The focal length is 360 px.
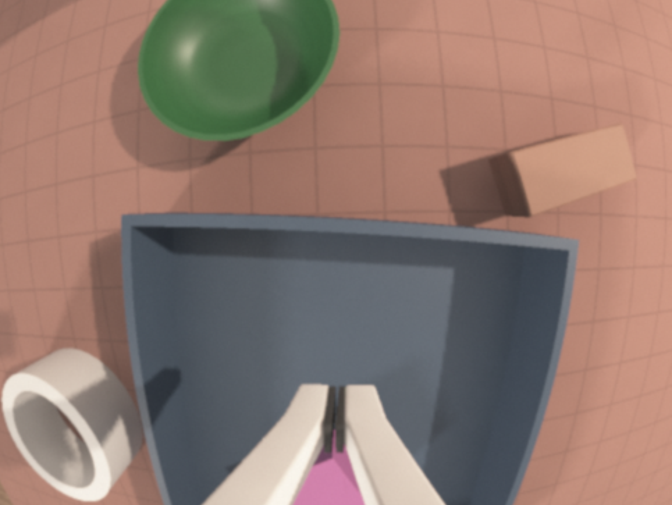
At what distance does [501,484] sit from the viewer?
0.17 meters

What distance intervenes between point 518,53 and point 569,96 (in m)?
0.04

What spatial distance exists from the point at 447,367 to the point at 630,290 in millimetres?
146

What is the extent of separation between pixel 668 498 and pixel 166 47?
2.021 ft

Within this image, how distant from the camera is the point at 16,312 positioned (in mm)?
201

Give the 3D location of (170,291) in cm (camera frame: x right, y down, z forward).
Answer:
(-9.3, 2.1, 18.8)

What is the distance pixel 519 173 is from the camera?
0.509ft

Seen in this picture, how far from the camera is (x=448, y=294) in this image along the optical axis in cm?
19.0

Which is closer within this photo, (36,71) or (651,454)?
(36,71)

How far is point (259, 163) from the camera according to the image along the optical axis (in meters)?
0.19

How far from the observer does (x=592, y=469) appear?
20.8cm

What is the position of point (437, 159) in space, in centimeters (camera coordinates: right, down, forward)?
(5.4, -5.1, 18.5)

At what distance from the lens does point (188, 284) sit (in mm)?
192

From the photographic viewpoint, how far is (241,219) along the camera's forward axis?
0.14m

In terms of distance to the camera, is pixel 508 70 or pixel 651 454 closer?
pixel 508 70

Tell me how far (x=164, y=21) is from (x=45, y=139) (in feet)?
0.40

